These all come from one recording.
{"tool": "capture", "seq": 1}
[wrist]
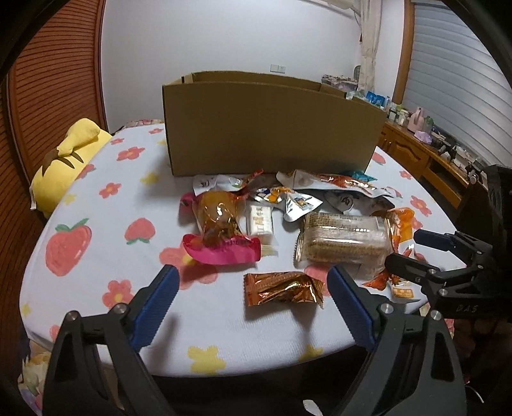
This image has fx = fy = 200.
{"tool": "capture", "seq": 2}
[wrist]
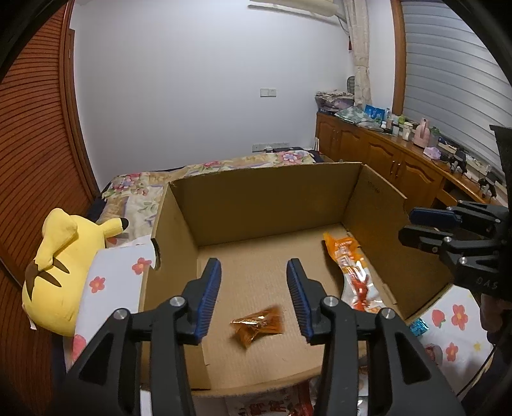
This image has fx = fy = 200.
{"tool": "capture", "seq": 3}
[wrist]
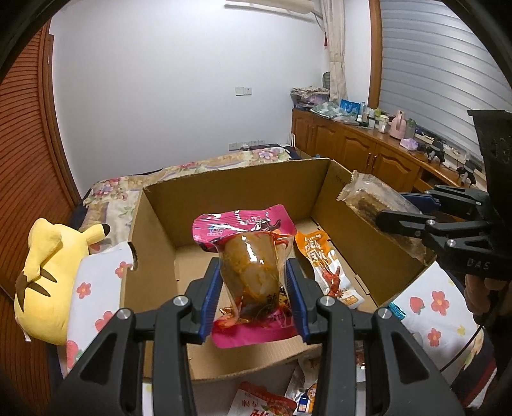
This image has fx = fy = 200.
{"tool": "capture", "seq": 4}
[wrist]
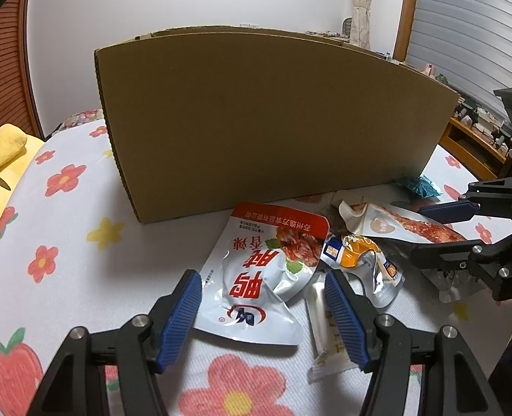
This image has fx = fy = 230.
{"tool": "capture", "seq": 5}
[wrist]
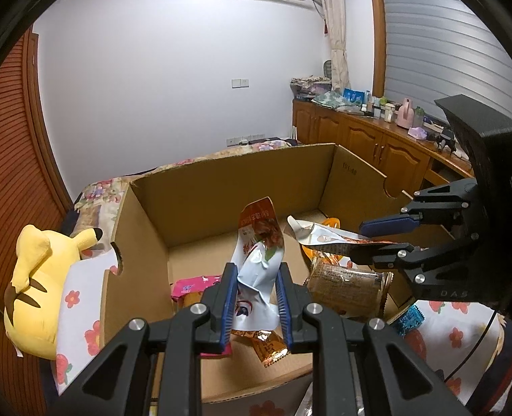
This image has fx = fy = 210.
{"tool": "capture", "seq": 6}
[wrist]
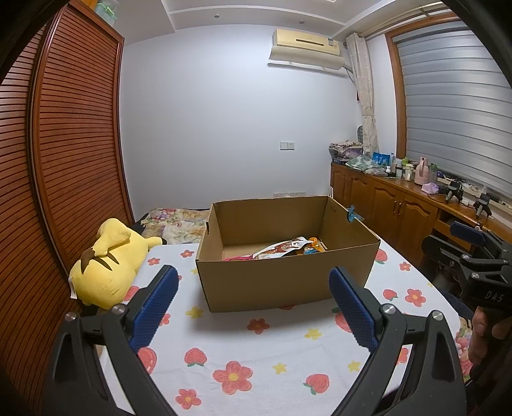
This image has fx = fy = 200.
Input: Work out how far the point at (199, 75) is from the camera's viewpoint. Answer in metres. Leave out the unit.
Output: 1.680
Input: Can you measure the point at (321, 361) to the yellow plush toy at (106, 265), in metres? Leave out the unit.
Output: 0.645
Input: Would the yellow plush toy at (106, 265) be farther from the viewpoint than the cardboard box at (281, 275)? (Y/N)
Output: Y
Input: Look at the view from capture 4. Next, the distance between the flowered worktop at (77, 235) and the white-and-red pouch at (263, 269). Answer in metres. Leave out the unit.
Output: 0.147
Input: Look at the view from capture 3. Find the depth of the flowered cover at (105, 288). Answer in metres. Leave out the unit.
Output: 0.237
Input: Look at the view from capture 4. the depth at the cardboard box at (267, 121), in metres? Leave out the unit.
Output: 0.128
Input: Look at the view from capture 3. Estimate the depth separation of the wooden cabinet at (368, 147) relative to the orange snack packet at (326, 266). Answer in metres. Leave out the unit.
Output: 0.966
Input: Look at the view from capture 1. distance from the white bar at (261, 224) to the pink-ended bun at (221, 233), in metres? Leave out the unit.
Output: 0.042
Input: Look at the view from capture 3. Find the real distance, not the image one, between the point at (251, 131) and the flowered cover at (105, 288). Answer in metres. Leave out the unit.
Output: 2.040
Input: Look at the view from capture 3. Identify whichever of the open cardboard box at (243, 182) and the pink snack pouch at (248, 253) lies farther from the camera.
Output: open cardboard box
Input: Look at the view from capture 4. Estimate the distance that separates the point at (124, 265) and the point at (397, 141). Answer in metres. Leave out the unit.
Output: 0.236
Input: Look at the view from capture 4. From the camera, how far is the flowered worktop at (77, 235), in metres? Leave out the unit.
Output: 0.143
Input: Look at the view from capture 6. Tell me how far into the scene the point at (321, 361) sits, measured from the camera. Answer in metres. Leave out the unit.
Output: 0.216
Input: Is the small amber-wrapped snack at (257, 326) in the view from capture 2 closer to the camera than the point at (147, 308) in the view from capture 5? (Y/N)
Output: N
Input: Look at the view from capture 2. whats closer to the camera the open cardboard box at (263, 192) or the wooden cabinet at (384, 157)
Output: open cardboard box
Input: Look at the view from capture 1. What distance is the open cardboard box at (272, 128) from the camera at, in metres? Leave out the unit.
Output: 0.217
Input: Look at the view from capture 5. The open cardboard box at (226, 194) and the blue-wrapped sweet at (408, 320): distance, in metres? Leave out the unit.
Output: 0.299
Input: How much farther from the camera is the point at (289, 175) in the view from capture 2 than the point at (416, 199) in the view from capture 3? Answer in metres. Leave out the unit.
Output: 0.134
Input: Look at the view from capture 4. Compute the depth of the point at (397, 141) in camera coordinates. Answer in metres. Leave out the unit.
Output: 0.174
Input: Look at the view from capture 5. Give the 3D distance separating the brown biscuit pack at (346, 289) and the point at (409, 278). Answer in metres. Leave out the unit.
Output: 0.082
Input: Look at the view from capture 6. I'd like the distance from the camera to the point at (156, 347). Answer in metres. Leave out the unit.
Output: 0.235
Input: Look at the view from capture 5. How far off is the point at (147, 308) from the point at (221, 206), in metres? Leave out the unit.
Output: 0.172
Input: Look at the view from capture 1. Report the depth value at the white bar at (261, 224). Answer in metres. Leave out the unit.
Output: 0.181
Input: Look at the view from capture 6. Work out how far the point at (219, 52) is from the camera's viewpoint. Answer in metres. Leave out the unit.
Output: 1.599
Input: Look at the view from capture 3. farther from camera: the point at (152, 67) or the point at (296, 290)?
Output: point at (152, 67)
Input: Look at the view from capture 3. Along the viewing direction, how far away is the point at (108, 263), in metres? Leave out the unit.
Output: 0.277
